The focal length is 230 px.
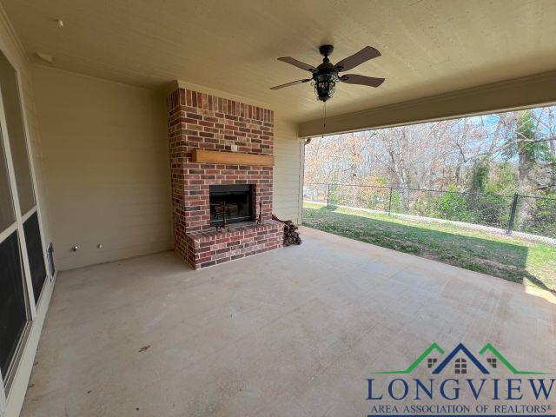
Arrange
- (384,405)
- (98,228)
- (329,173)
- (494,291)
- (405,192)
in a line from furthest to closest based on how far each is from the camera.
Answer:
1. (329,173)
2. (405,192)
3. (98,228)
4. (494,291)
5. (384,405)

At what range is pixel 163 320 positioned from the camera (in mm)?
2023

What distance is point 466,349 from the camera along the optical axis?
175 centimetres

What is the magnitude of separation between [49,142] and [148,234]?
5.30 feet

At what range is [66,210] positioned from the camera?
2.94m

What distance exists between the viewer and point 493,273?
321cm

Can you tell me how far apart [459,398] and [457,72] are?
3.10m

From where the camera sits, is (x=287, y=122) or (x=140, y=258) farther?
(x=287, y=122)

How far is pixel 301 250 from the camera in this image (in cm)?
389

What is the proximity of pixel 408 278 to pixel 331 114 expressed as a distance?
3271 millimetres

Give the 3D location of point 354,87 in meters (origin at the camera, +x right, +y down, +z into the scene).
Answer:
(1.03, -1.63, 3.10)

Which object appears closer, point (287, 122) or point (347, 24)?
point (347, 24)

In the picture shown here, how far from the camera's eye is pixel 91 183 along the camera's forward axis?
3057mm

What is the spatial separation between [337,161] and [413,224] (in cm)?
525

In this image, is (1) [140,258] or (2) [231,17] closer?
(2) [231,17]

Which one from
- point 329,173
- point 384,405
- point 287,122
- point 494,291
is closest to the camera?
point 384,405

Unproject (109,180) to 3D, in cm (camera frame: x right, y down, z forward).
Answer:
(-232, -39, 318)

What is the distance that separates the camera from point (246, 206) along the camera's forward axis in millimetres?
4027

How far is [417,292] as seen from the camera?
257cm

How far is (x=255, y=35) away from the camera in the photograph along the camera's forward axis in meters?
1.96

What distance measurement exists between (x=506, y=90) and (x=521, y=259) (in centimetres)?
278

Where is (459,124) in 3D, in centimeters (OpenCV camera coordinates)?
(599, -277, 761)

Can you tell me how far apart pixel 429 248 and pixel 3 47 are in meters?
5.77
